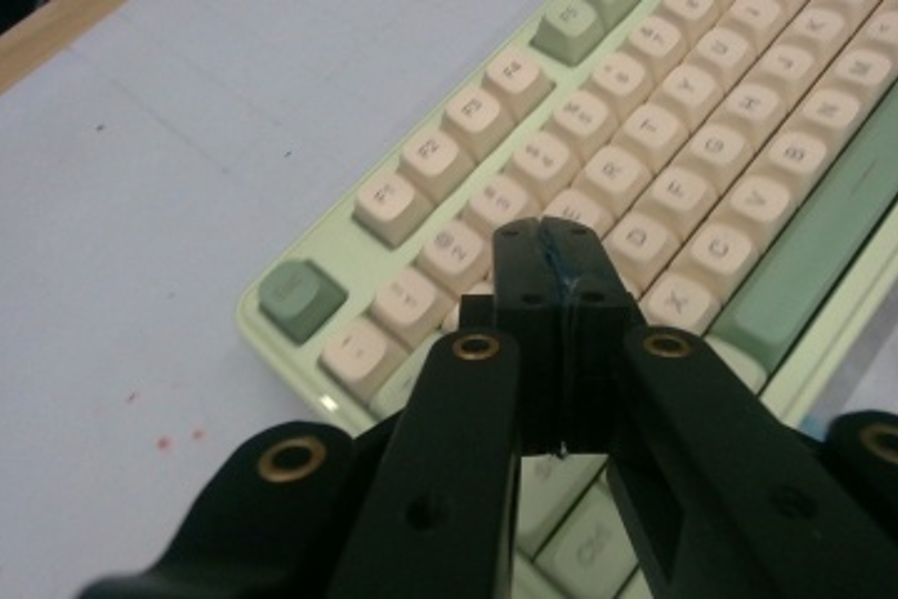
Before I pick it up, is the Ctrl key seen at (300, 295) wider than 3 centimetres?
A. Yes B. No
B
